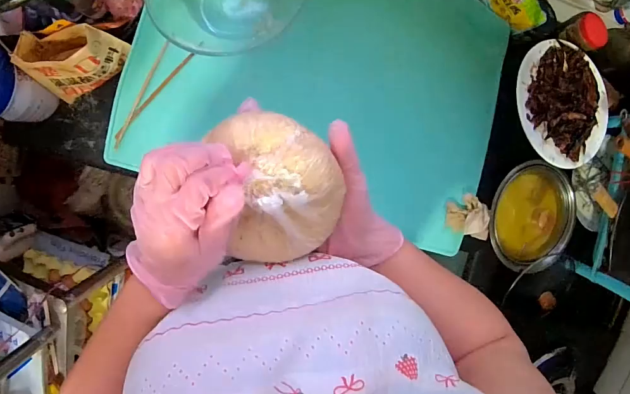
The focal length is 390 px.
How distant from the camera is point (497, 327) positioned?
1.256 ft

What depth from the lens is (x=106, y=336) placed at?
0.306 metres

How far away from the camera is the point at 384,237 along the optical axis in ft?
1.239

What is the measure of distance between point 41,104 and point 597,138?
41.57 inches

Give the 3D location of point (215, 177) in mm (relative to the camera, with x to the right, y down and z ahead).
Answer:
(-71, -14, 274)

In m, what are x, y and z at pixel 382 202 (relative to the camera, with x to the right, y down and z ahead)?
(0.120, 0.011, 0.687)

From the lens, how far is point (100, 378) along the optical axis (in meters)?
0.295

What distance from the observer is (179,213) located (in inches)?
10.29

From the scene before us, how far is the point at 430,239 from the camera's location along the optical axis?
2.297 ft

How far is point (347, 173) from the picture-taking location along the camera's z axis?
338 mm

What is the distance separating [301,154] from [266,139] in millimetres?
30

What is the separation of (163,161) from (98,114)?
0.503 meters

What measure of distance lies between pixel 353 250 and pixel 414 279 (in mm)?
69

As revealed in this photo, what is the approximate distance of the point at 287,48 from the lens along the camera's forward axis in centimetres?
64.1

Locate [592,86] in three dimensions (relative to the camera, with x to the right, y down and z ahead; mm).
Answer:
(525, -185, 564)

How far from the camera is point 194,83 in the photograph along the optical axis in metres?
0.651
